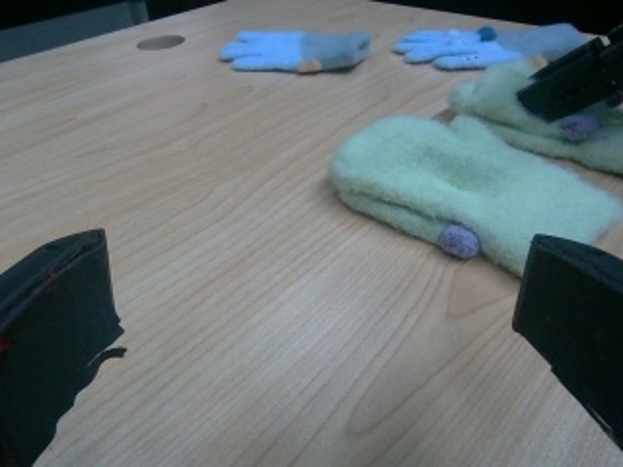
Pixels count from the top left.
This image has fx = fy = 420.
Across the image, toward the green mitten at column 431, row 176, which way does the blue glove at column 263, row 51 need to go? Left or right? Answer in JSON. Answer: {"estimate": "right"}
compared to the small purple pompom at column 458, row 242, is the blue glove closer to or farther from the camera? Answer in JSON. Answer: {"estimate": "farther"}
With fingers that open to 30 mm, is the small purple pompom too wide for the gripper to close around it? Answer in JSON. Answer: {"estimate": false}
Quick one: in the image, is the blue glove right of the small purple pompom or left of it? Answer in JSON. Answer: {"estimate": "left"}
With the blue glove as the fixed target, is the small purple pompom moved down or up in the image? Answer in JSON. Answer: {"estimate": "up"}
